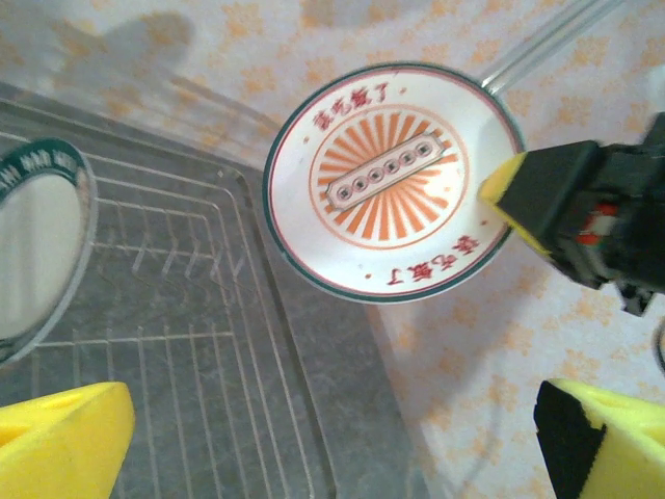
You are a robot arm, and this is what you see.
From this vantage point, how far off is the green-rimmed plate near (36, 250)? 31.2 centimetres.
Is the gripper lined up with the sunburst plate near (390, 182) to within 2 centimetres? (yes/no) No.
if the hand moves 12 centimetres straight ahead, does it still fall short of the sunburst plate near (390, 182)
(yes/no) Yes.
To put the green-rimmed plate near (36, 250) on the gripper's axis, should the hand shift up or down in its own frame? Down.
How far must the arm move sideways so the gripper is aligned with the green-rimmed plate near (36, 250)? 22.8 centimetres to the left.
